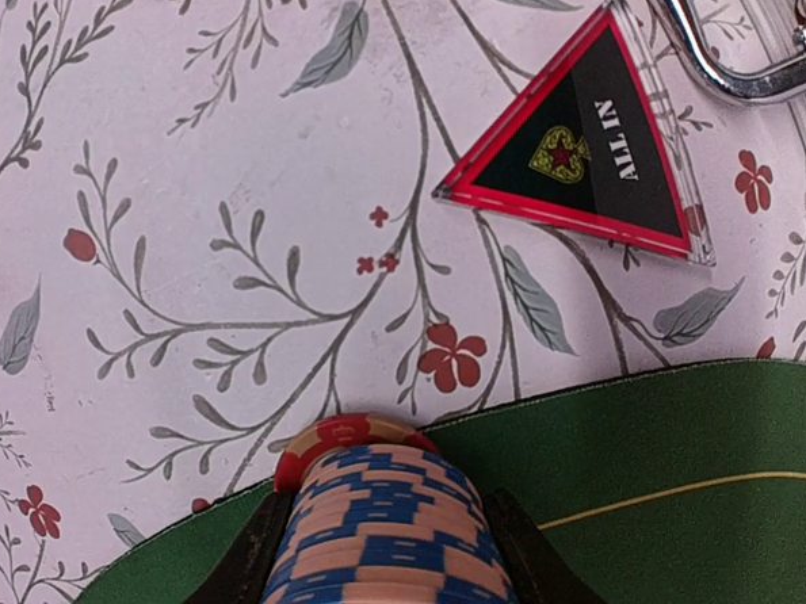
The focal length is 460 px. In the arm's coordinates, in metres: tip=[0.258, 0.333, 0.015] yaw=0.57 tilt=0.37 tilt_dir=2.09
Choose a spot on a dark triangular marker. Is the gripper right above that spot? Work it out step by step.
Dark triangular marker: at (584, 156)
Spot straight below the gripper: (388, 498)
Error right in the picture ≈ 0.045 m
Error up in the picture ≈ 0.077 m
Picture right, in the arm's axes = (cos(yaw), sin(yaw)) = (cos(0.57), sin(0.57)) = (0.842, 0.540)
Picture up, in the arm's axes = (-sin(yaw), cos(yaw)) = (-0.540, 0.842)
Move = error right × picture right + error up × picture up = 0.045 × (0.842, 0.540) + 0.077 × (-0.540, 0.842) = (-0.004, 0.089) m
Target = tip + move = (0.258, 0.333) + (-0.004, 0.089) = (0.254, 0.422) m
Distance to move = √((-0.004)² + 0.089²) = 0.089 m
Lined up (within 0.02 m)? 0.089 ≥ 0.02, so no
